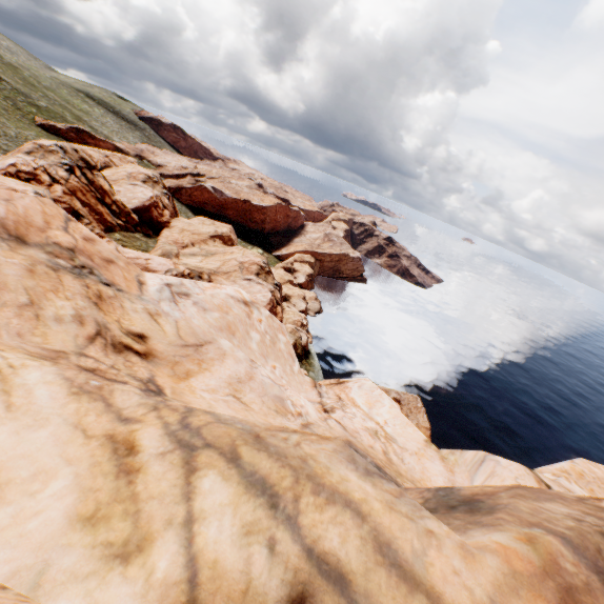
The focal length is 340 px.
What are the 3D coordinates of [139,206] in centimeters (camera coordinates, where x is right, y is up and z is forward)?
(-2402, 1409, 5056)

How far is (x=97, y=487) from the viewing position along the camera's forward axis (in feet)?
14.4

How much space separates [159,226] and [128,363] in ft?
169

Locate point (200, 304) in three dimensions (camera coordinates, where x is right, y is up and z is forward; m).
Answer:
(-3.81, -0.11, 12.80)

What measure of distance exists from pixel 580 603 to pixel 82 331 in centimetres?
964

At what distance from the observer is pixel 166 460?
4943mm

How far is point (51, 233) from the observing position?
9260mm

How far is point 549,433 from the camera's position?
55933 mm

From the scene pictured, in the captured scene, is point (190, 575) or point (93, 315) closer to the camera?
point (190, 575)

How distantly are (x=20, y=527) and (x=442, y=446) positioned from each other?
157ft

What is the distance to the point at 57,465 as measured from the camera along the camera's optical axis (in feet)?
15.0

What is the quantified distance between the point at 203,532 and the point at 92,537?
1193 millimetres

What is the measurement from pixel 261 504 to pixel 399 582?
1838 mm

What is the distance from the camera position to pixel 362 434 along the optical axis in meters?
12.2

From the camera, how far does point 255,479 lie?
4.83 metres

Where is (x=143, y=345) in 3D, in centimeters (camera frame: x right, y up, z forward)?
(-415, -115, 897)

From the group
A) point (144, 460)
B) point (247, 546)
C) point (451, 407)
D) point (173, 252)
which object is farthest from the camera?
point (451, 407)

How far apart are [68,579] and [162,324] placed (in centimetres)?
740

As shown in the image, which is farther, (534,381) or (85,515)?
(534,381)

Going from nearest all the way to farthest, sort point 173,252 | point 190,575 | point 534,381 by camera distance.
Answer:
point 190,575 < point 173,252 < point 534,381

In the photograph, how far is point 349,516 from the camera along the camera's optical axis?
14.7 feet

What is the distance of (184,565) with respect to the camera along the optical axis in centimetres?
365

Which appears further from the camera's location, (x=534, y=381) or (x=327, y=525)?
(x=534, y=381)
